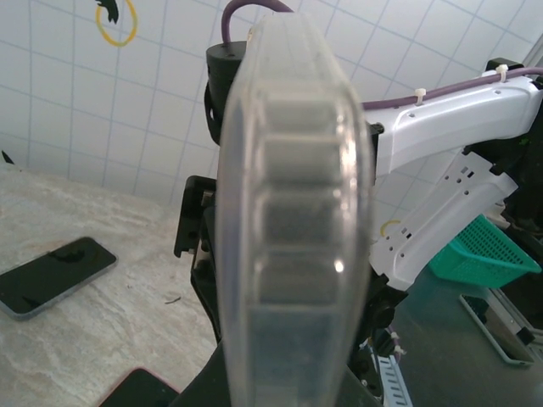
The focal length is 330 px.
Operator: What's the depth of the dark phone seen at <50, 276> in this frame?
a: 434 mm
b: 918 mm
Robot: a: 434 mm
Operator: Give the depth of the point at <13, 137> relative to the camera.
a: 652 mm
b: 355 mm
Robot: a: 652 mm
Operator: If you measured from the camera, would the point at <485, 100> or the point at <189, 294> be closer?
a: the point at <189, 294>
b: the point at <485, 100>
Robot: b: the point at <485, 100>
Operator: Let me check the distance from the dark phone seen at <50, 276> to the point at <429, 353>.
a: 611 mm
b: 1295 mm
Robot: a: 611 mm
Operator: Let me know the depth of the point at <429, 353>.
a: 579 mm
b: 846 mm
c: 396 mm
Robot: a: 579 mm
